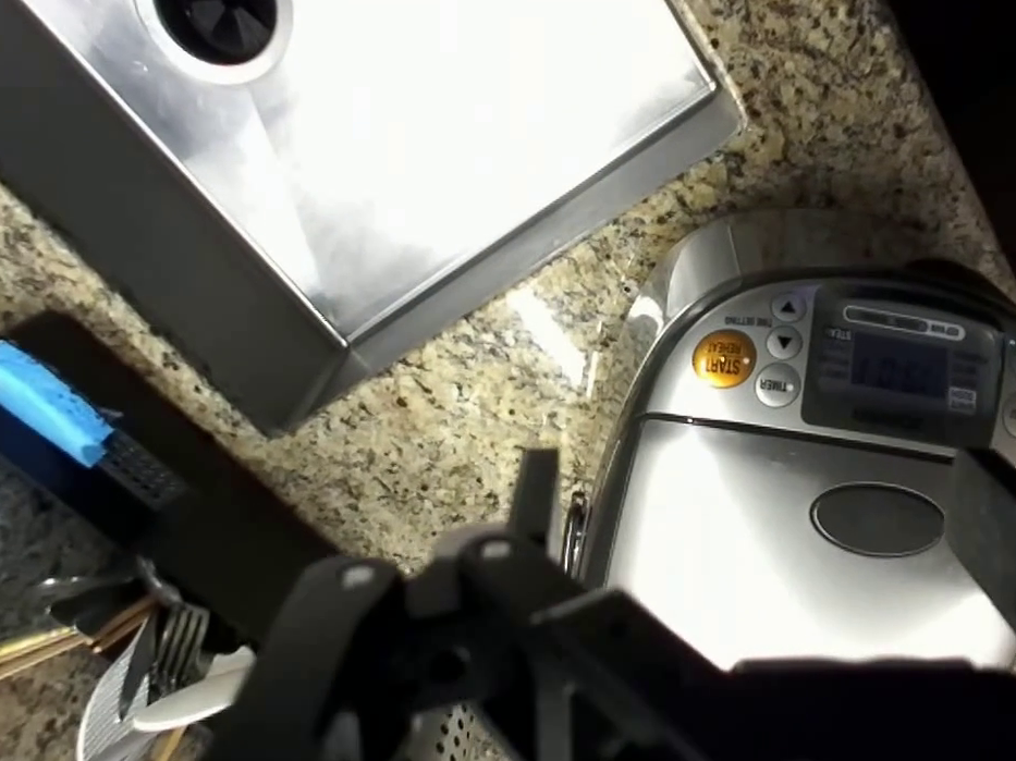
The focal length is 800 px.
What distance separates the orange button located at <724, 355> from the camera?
34.4 cm

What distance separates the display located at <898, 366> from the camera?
34.7 cm

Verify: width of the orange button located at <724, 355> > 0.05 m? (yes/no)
no

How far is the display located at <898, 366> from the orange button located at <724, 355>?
7.6 cm

